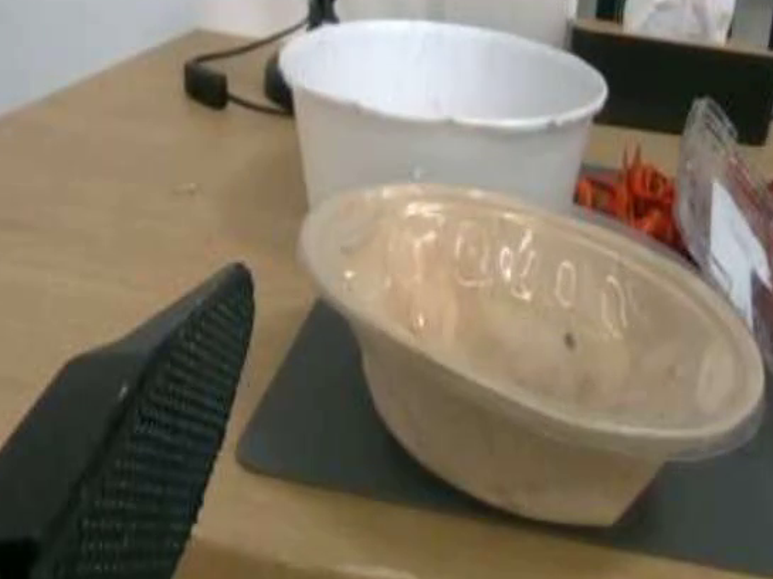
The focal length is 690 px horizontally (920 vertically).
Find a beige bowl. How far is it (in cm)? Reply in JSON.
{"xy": [549, 359], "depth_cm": 32.3}
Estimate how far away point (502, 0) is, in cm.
77.9
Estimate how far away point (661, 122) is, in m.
0.725
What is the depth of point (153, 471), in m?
0.085
